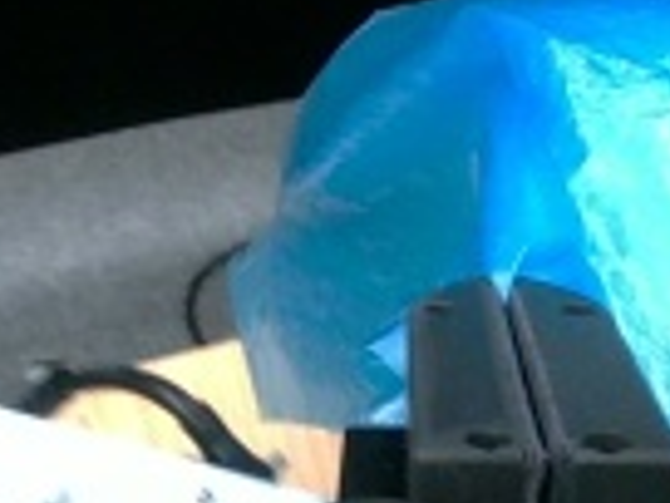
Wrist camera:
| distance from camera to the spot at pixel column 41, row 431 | 0.2 m |
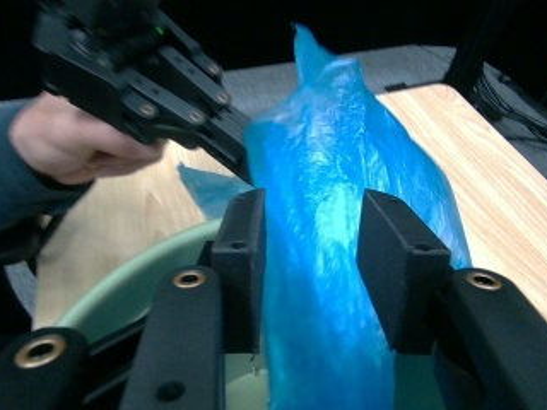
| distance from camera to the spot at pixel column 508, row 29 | 1.3 m |
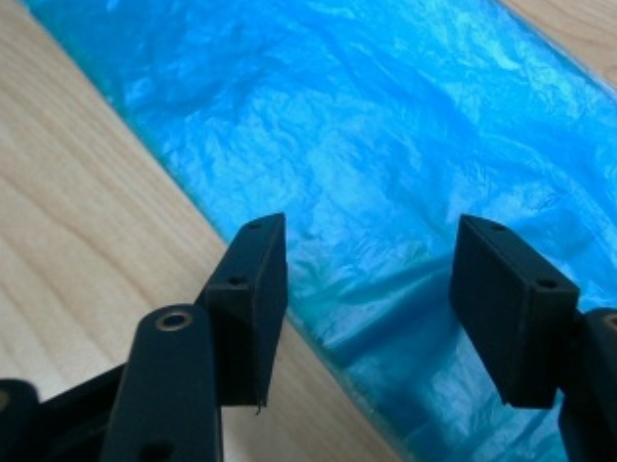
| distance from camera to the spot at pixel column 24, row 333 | 0.1 m |
